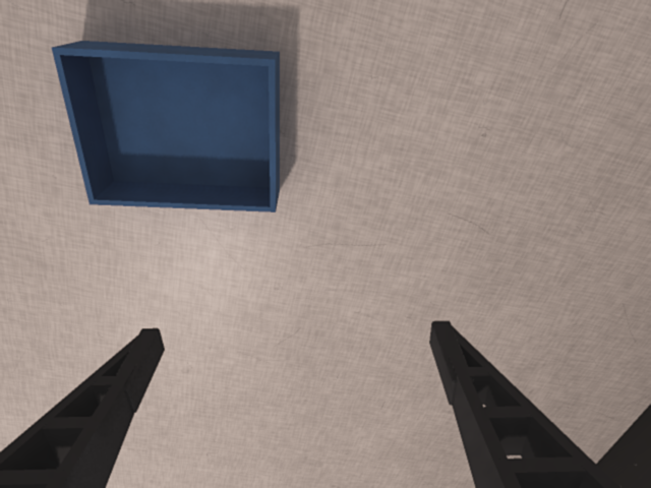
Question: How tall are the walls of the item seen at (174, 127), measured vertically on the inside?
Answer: roughly 3.5 centimeters

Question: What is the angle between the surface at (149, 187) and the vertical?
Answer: roughly 1 degree

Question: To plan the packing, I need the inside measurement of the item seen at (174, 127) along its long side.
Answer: roughly 12.4 centimeters

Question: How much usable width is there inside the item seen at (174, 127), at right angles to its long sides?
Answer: roughly 9.5 centimeters

